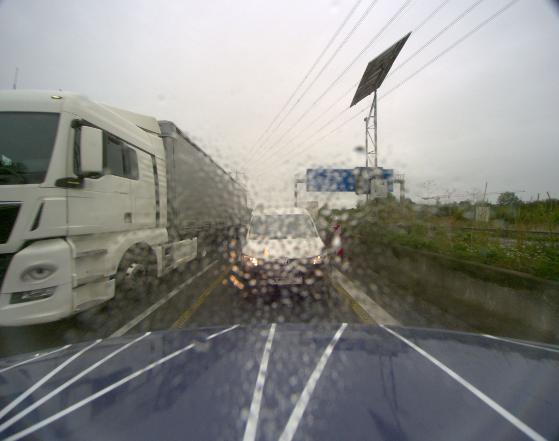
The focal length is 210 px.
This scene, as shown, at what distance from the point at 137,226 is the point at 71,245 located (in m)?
1.26

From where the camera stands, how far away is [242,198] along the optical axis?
15.9 metres

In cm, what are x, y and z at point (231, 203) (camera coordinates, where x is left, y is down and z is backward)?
(282, -101, -1219)

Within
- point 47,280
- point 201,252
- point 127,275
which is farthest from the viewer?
point 201,252

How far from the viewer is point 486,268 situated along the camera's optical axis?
2930 millimetres

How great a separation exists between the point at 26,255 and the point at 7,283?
1.25 ft

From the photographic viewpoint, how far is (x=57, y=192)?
8.19 ft

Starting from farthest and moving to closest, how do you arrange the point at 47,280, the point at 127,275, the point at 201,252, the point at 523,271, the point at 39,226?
the point at 201,252
the point at 127,275
the point at 523,271
the point at 47,280
the point at 39,226

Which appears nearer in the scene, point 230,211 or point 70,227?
point 70,227

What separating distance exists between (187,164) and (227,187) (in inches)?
193

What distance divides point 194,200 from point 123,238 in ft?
10.5

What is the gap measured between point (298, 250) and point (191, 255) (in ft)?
12.7

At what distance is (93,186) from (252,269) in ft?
8.23

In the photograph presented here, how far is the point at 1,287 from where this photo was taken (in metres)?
2.31

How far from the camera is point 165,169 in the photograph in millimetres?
5158

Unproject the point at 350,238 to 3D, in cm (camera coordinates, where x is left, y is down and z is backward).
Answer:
(-259, 67, -775)

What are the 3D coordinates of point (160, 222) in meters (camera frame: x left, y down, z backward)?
(2.72, 0.03, -4.71)

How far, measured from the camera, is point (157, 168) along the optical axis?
4659 mm

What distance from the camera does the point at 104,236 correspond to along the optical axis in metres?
3.15

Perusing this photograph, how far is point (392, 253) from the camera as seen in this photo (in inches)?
193

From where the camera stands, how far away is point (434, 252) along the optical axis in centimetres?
418

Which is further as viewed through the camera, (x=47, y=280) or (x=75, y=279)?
(x=75, y=279)

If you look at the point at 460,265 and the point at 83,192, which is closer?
the point at 83,192
